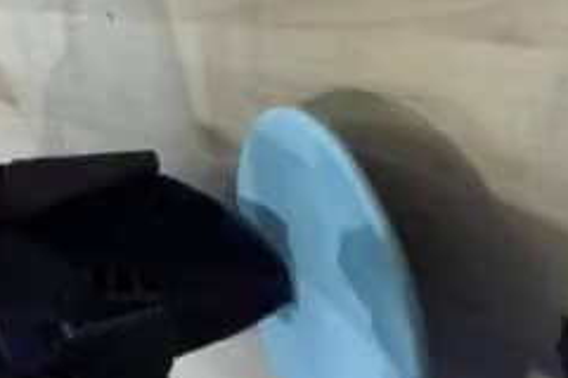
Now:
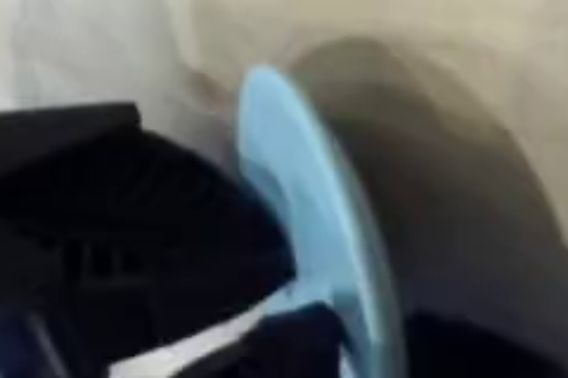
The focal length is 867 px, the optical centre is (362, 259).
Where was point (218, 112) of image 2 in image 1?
[223, 160]
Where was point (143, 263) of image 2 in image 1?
[154, 283]
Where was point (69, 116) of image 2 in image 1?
[95, 163]
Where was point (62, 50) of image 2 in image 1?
[88, 111]
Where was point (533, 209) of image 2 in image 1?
[486, 235]
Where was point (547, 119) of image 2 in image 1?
[495, 159]
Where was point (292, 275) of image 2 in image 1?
[290, 296]
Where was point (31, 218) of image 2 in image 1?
[59, 244]
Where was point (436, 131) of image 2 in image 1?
[407, 172]
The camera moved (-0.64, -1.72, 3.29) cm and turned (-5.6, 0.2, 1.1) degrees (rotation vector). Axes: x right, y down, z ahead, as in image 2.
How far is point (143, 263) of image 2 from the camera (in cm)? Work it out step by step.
Same point in image 1: (154, 283)
Lens distortion: small
Without the rotation = (154, 283) rotated by (5.6, -0.2, -1.1) degrees = (150, 202)
Parallax in y = 202 - 263 = -61 px
Pixels from centre = 202 - 259 = -57 px
Depth = (focal length * move down - pixels from centre * move ahead) / parallax = (867 * (-1.72) - (-57) * 3.29) / (-61) = (-1491.24 - (-187.53)) / (-61) = -1303.71 / (-61) = 21.4 cm
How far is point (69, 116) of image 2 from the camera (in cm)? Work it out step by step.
Same point in image 1: (95, 163)
Lens distortion: small
Without the rotation = (95, 163) rotated by (5.6, -0.2, -1.1) degrees = (85, 81)
Parallax in y = 81 - 116 = -35 px
Pixels from centre = 81 - 259 = -178 px
Depth = (focal length * move down - pixels from centre * move ahead) / parallax = (867 * (-1.72) - (-178) * 3.29) / (-35) = (-1491.24 - (-585.62)) / (-35) = -905.62 / (-35) = 25.9 cm
